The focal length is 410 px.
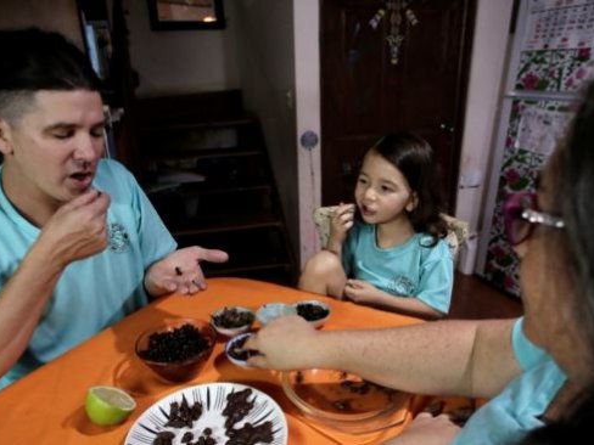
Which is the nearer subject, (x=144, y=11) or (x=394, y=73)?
(x=394, y=73)

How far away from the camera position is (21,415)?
2.93 ft

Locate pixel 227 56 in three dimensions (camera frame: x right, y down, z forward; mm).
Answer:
(-816, -1937, 4822)

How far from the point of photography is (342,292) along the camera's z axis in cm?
169

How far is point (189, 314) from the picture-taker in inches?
49.9

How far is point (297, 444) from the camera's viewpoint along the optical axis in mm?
810

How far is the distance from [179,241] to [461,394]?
2835 millimetres

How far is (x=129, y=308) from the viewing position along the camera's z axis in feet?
4.71

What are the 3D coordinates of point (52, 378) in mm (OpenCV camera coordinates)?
(-589, 378, 996)

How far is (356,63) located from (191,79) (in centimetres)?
250

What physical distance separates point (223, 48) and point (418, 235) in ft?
12.8

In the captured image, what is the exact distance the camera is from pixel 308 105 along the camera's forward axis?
9.81ft

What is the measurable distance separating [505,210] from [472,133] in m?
3.01

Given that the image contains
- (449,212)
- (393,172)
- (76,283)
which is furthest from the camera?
(449,212)

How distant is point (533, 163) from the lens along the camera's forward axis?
2877 millimetres

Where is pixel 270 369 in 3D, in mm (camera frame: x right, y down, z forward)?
(-60, 336, 948)

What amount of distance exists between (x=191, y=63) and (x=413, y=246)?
395cm

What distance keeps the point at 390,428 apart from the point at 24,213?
3.70 feet

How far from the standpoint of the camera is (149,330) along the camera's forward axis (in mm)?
1106

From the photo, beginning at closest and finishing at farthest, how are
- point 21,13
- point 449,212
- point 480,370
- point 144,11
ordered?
1. point 480,370
2. point 21,13
3. point 449,212
4. point 144,11

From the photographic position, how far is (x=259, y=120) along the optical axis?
4.32m

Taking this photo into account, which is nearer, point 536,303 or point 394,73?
point 536,303
